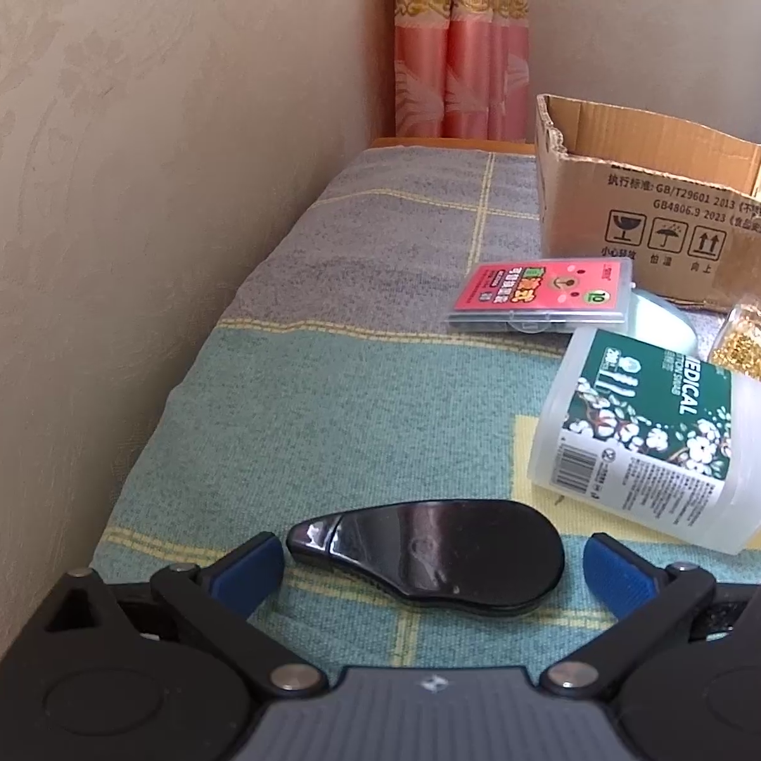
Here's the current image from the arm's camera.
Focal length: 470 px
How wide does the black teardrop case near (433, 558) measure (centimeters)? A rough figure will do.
roughly 3 centimeters

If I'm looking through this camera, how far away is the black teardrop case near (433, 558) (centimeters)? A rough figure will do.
roughly 13 centimeters

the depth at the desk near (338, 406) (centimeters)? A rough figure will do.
roughly 19 centimeters

